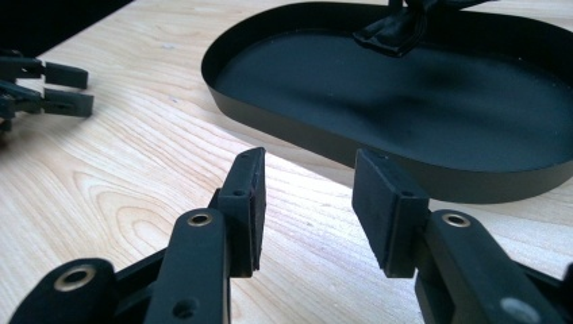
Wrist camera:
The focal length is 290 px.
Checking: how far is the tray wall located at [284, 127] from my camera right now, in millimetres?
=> about 207 millimetres
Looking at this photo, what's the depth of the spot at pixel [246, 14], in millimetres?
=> about 390 millimetres
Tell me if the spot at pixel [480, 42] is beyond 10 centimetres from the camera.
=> yep
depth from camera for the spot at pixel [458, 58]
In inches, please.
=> about 9.4 inches
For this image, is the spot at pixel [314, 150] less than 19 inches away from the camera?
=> yep
